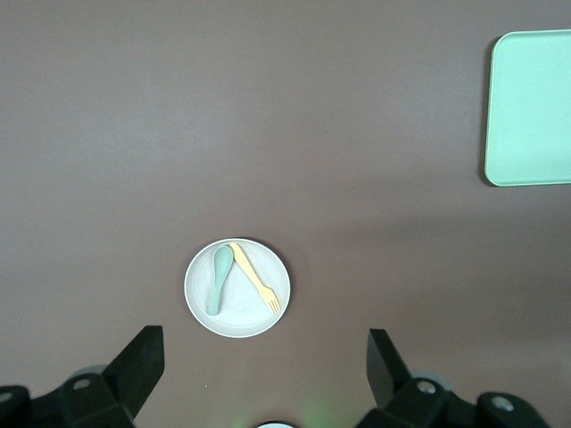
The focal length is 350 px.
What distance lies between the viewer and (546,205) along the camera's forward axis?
2.151 feet

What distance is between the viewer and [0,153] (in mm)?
615

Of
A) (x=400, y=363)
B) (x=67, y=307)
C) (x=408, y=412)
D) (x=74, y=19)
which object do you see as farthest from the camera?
(x=67, y=307)

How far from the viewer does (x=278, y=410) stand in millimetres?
724

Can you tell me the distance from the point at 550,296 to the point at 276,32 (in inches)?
28.90

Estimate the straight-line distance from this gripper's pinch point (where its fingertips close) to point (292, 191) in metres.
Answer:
0.49

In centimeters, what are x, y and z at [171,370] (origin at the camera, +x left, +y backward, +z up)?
(23.8, -70.2, -31.2)

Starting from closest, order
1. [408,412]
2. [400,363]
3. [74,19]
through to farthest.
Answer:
[408,412] < [400,363] < [74,19]

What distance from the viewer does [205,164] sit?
627mm

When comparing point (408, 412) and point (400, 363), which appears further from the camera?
point (400, 363)

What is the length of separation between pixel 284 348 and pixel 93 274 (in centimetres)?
40.0

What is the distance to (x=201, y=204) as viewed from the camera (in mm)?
641

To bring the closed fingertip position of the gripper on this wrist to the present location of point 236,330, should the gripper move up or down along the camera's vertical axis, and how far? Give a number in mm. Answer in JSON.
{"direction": "down", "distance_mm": 160}

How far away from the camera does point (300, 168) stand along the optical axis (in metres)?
0.63

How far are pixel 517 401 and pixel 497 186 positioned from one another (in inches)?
25.67

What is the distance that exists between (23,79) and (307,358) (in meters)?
0.73

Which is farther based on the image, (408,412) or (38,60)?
(38,60)

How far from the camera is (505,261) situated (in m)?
0.67

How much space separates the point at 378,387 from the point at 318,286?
0.55 m

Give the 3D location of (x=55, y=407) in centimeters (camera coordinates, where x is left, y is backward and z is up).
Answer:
(6.7, -9.9, -5.5)

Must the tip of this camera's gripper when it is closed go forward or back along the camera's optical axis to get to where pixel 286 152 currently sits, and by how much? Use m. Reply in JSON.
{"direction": "forward", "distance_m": 0.462}

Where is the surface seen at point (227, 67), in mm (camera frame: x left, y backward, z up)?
(105, -597, 261)

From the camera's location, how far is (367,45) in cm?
59.7

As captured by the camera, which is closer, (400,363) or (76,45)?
(400,363)

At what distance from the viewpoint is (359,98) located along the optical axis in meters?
0.61

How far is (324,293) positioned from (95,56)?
0.59 metres

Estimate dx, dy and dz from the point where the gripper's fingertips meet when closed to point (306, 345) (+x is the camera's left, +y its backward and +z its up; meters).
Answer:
(-0.047, -0.534, -0.196)
